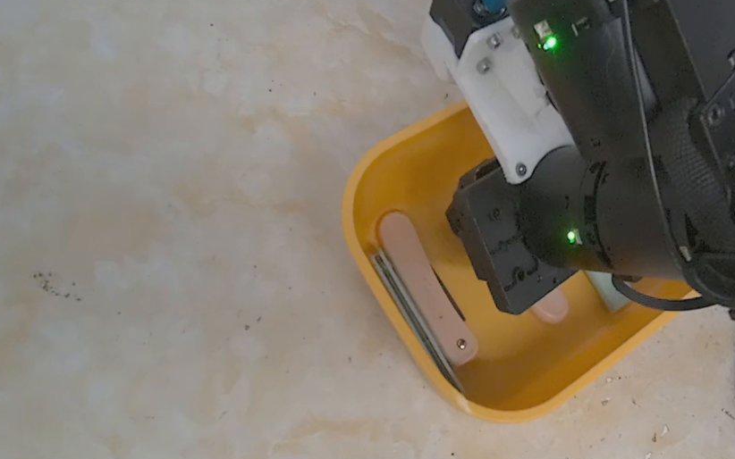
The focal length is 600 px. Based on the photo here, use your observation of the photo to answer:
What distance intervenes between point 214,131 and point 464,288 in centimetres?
17.6

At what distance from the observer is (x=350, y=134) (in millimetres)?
407

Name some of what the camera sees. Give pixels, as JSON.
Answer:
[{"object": "yellow-orange storage box", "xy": [378, 181]}]

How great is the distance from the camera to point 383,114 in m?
0.414

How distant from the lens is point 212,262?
1.220 ft

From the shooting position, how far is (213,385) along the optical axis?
1.136 feet

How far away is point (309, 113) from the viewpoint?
410 millimetres

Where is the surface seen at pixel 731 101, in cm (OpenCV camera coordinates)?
(11.5, -3.9, 17.4)

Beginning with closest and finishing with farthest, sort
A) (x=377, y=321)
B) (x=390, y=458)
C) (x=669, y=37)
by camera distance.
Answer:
(x=669, y=37) < (x=390, y=458) < (x=377, y=321)

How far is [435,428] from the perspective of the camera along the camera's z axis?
33.8cm

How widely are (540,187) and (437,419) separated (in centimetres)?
14.8

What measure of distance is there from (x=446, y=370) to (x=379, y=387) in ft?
0.138

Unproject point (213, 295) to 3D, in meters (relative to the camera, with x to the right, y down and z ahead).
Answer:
(-0.081, 0.037, 0.365)

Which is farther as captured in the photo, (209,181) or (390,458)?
(209,181)

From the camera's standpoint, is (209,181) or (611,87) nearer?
(611,87)

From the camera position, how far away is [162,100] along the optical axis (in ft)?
1.336

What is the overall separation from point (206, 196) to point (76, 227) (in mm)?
67

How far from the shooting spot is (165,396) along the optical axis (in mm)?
344
